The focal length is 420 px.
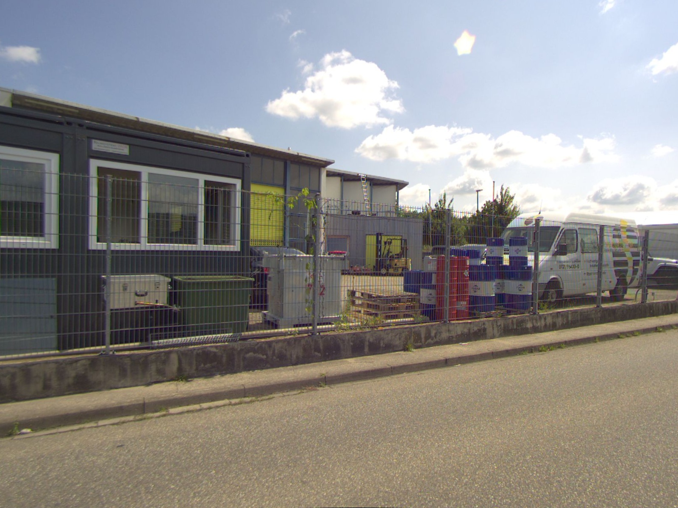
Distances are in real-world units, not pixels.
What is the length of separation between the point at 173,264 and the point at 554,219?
9.26 m

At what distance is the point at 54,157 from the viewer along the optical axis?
199 inches

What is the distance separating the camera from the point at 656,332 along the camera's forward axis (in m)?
8.15

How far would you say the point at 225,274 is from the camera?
544cm

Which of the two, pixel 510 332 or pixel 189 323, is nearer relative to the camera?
pixel 189 323

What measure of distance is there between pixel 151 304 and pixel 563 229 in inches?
319

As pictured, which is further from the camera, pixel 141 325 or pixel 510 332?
pixel 510 332

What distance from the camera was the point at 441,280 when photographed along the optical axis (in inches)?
278

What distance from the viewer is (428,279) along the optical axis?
7933mm

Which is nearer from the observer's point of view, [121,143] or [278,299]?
[121,143]

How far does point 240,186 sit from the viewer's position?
650 centimetres

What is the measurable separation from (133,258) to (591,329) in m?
8.26

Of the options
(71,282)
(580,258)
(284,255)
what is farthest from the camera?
(580,258)

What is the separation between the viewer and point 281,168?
898 inches

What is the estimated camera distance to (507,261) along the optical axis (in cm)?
870

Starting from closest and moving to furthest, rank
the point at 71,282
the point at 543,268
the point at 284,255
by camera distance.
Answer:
the point at 71,282
the point at 284,255
the point at 543,268

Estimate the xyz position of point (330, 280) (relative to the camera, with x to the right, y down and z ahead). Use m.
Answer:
(-0.13, 0.42, 6.79)

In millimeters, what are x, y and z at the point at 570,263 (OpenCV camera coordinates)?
(5919, 240, 10389)

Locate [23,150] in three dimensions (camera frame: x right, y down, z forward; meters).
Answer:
(-3.51, -1.11, 4.84)

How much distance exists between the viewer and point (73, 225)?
202 inches

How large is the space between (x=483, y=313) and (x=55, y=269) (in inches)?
261

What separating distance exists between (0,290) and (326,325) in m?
3.73

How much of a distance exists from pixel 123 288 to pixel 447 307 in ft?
16.8
